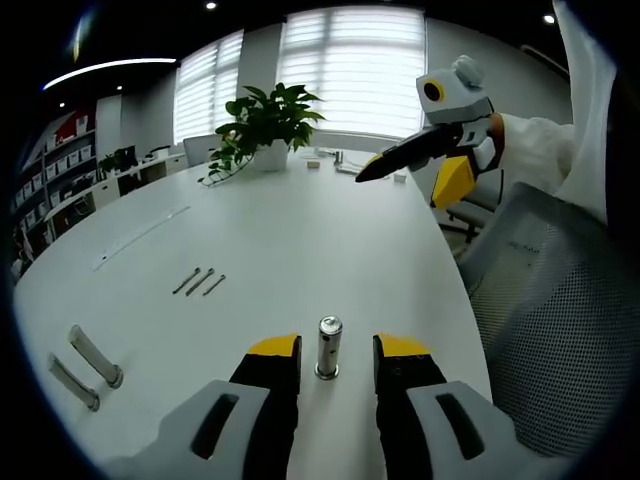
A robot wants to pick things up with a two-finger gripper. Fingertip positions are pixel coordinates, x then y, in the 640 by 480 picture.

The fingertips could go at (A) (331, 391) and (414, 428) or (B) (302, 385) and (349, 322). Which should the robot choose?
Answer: B

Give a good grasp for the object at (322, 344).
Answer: [[301, 348], [354, 353]]

